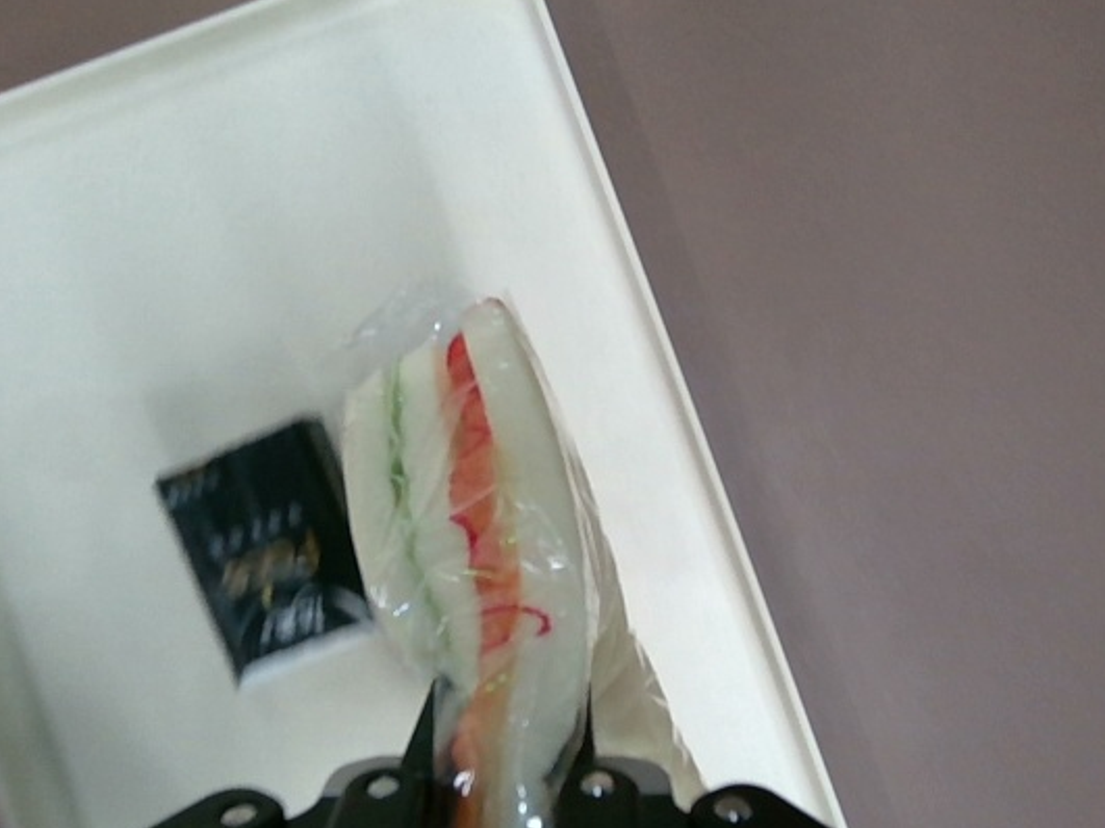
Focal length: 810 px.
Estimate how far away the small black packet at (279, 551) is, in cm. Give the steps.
Real size: about 6.9 cm
Edge pixels: (235, 447), (318, 644)
Apparent size = sqrt((318 - 235)^2 + (644 - 447)^2) = 214 px
Depth = focal length * real size / apparent size = 810 * 6.9 / 214 = 26.1 cm
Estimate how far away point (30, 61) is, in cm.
29.0
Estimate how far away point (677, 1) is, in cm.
29.0
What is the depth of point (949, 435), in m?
0.285
